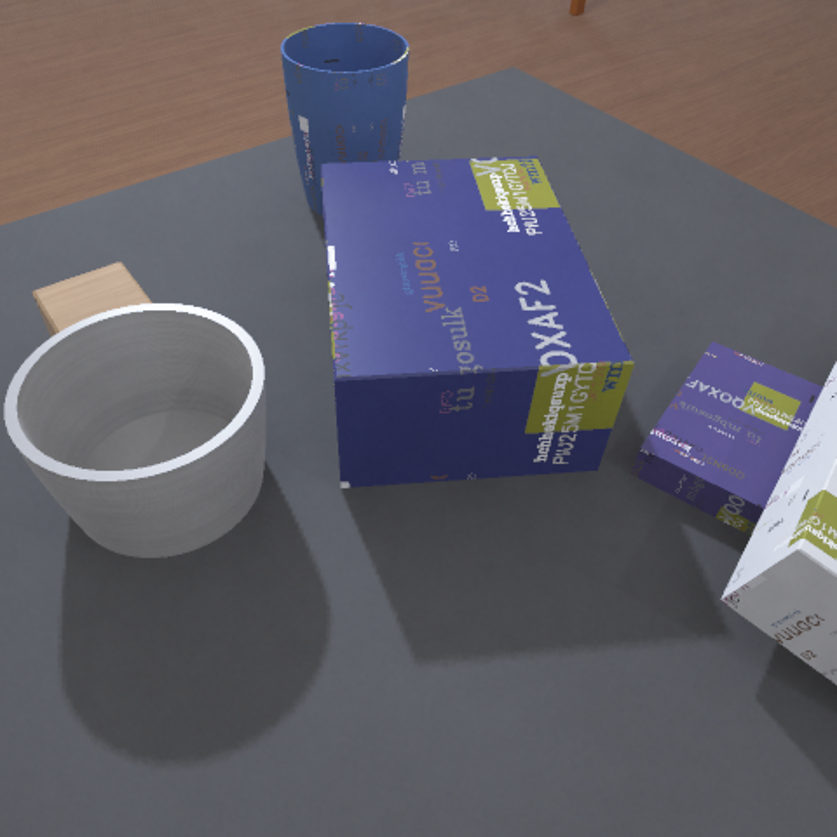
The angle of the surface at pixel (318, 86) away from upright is 1 deg.
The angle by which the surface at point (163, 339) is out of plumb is 5 deg.
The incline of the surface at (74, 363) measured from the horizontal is 85 deg.
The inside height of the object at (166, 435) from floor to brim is 44 mm.
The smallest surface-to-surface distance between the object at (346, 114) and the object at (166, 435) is 130 mm.
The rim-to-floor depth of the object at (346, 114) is 69 mm.
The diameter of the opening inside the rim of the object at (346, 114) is 55 mm.
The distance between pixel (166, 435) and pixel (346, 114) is 164 mm.
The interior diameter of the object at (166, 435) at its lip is 70 mm.
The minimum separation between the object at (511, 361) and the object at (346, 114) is 35 mm.
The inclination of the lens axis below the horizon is 47 deg.
